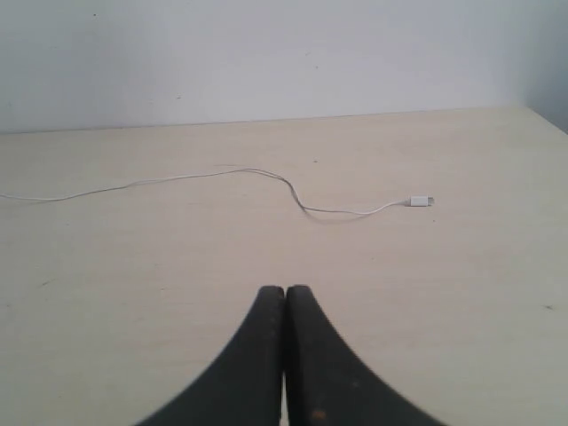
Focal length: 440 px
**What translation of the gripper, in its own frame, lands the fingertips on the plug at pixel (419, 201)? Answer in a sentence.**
Shift 15.8 cm to the right, 10.5 cm down and 35.7 cm forward.

